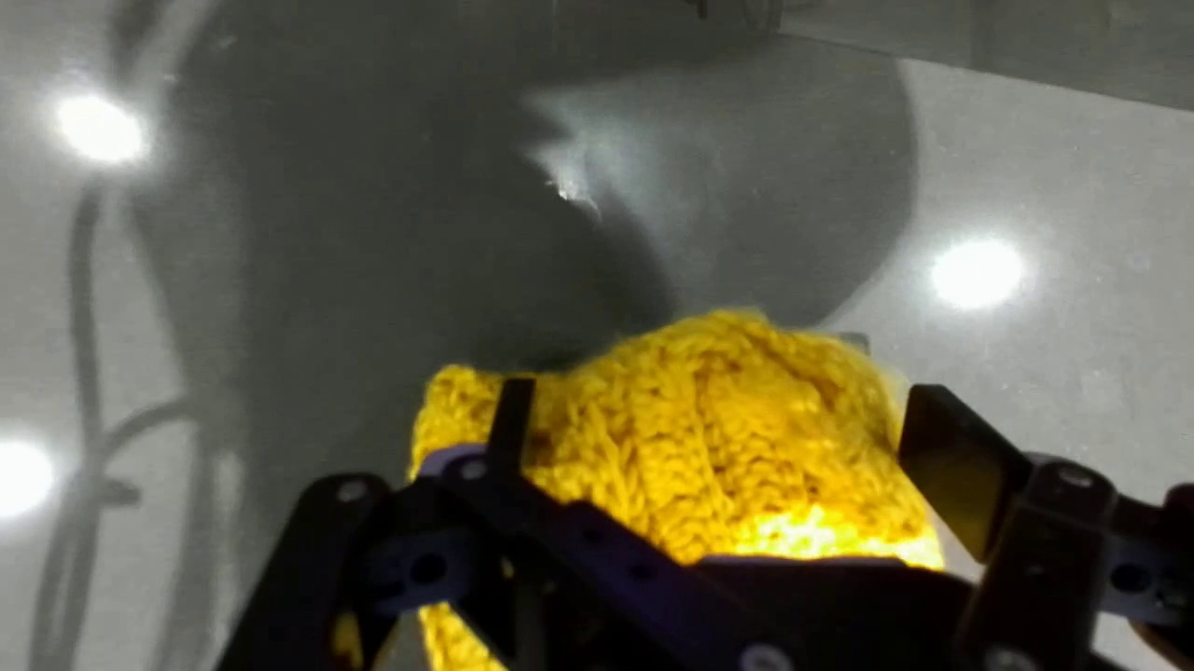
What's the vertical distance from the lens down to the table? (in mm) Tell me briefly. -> The camera is at 214 millimeters.
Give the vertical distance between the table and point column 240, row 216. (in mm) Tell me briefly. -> Its height is 0 millimeters.
